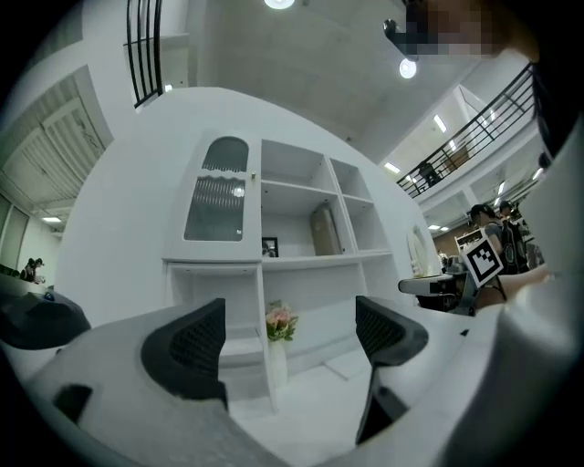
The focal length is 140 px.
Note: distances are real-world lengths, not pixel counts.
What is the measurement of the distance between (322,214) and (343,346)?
2.419 ft

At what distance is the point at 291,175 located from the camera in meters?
0.925

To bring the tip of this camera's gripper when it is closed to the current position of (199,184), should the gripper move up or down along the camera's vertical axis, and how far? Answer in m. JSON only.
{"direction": "up", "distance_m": 0.227}

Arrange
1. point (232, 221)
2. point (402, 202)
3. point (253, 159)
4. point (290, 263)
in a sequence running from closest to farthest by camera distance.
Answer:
1. point (232, 221)
2. point (290, 263)
3. point (253, 159)
4. point (402, 202)

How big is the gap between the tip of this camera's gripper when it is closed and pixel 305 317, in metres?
0.633

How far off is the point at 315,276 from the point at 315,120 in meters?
5.258

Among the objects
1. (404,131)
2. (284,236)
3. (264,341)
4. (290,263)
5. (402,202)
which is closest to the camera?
(264,341)

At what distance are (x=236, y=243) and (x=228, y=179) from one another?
254 millimetres

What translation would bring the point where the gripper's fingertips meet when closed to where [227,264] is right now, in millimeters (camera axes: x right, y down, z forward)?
(-196, 41, 268)

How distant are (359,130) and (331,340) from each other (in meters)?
6.200

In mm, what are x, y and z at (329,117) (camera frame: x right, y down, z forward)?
(1292, -3956, 3790)

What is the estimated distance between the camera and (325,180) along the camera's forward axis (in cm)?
77.5

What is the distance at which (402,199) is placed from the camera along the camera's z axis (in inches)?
63.60

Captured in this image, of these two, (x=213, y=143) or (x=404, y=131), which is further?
(x=404, y=131)

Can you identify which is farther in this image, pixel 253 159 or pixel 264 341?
pixel 253 159

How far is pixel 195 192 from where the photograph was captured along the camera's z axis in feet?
1.342

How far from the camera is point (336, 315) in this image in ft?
2.231

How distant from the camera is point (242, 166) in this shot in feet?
1.696

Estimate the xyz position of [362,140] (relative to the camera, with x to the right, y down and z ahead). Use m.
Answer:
(2.873, -3.751, 4.623)

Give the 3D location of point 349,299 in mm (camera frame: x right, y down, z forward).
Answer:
(341, 399, 743)

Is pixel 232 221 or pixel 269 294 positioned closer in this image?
pixel 232 221

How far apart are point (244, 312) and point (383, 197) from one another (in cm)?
166.3

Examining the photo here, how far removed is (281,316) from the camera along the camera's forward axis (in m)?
0.460

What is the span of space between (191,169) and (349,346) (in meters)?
1.147

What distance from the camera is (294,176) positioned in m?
0.934

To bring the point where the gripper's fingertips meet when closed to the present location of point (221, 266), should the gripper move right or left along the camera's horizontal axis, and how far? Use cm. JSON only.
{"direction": "left", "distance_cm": 21.4}

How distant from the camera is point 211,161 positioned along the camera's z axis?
0.475m
